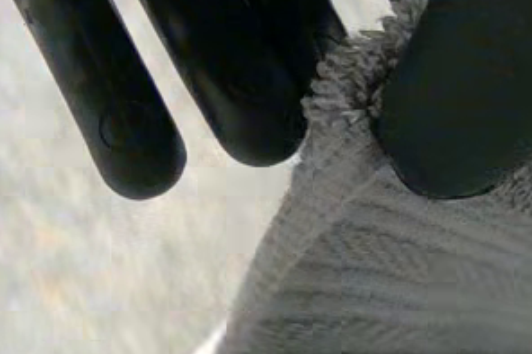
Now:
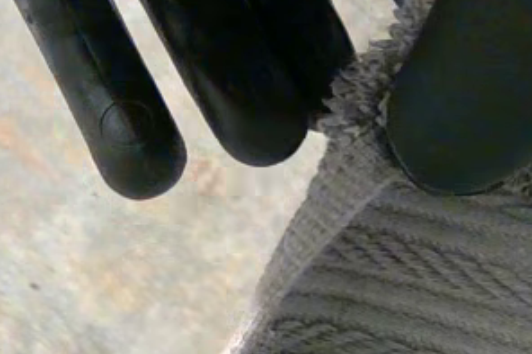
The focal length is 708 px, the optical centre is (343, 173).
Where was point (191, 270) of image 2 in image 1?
out of view
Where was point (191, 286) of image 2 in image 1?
out of view
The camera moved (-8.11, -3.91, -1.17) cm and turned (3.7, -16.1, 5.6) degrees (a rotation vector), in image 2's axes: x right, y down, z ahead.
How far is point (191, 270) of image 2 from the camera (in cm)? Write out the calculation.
Same point in image 1: out of view, so can't triangulate
Estimated depth ≈ 72.3 cm
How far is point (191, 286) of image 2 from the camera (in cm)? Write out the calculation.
Same point in image 1: out of view, so can't triangulate
Estimated depth ≈ 72.3 cm
